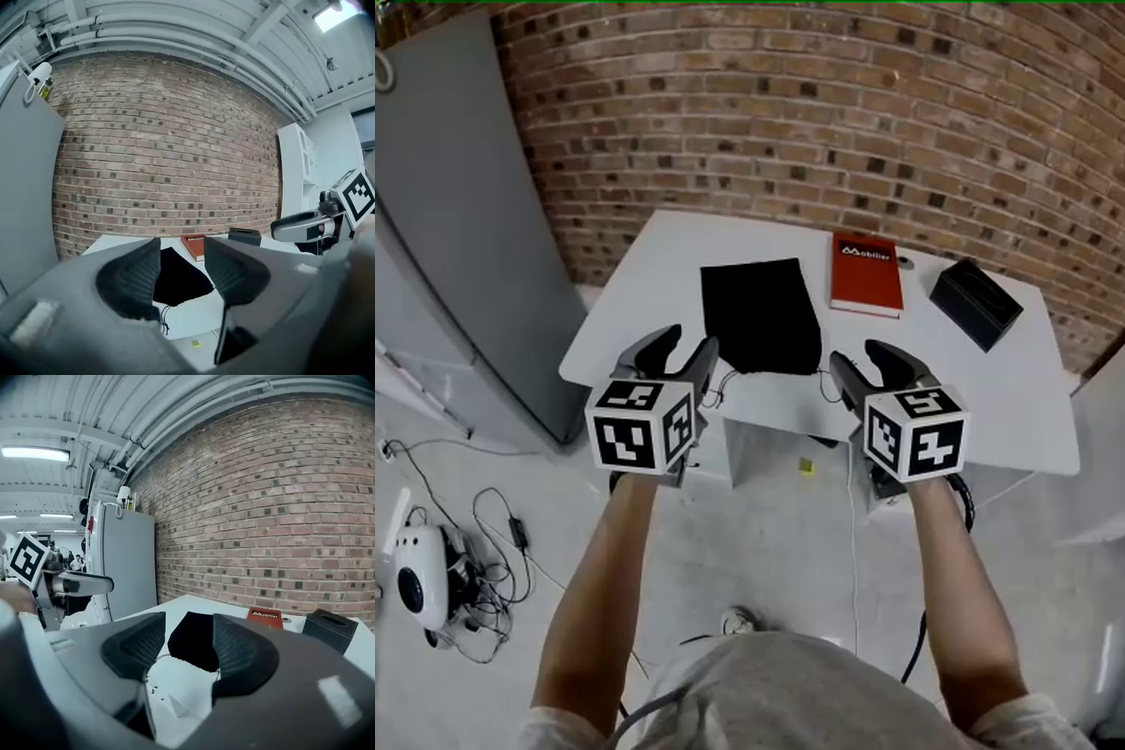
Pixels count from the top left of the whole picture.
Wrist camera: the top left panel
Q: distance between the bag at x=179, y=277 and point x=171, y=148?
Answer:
~0.733 m
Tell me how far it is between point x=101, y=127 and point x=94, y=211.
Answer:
~0.573 m
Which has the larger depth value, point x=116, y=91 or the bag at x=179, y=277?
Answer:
My answer is point x=116, y=91.
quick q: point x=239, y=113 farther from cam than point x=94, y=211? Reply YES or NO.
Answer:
YES.
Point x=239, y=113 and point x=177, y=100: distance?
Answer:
Estimated: 0.648 m.
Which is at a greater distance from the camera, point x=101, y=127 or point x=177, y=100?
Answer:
Point x=177, y=100 is more distant.
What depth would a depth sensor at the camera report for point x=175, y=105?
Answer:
I'd say 0.748 m.
